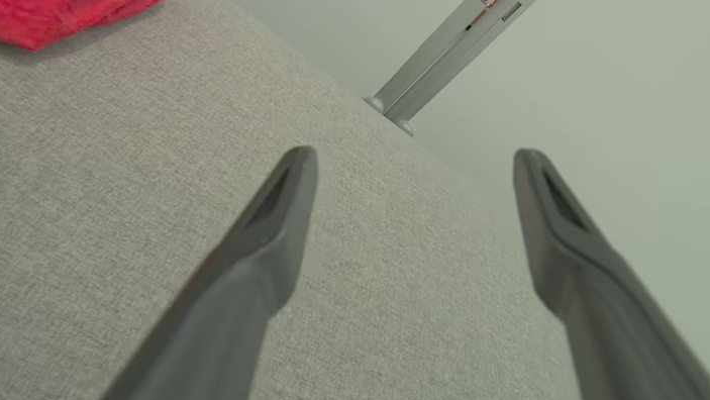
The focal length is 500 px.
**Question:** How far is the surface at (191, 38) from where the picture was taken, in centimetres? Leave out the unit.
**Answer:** 34.9

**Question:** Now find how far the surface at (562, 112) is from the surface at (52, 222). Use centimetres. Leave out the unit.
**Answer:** 72.3

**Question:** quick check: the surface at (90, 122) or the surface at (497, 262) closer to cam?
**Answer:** surface at (90, 122)

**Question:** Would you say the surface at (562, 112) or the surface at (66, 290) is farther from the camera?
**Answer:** surface at (562, 112)

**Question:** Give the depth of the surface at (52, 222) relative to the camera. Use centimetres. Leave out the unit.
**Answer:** 21.6

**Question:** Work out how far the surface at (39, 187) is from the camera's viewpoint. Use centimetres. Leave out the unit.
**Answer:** 22.1

